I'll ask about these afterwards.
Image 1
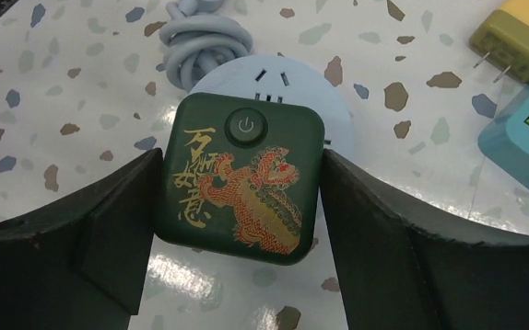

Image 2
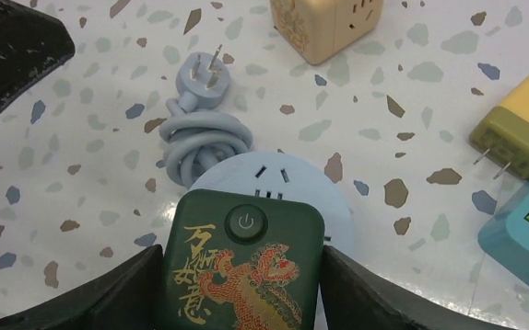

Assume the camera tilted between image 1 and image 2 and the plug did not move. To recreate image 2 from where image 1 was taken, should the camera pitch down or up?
Up
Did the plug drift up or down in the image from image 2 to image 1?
Up
